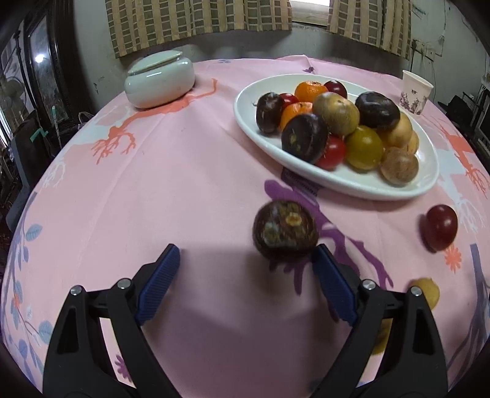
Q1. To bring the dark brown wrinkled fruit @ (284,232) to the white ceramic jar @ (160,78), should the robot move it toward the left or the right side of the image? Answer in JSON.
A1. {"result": "left"}

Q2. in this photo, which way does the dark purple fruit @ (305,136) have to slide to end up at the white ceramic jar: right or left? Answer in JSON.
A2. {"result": "left"}

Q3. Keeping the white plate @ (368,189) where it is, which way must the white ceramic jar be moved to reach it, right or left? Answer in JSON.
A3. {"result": "right"}

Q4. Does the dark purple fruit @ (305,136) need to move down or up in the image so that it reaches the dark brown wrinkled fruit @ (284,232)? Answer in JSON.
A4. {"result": "down"}

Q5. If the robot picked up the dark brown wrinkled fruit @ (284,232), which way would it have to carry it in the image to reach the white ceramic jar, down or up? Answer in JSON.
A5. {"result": "up"}

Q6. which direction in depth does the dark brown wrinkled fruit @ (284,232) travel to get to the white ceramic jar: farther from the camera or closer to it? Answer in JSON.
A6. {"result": "farther"}

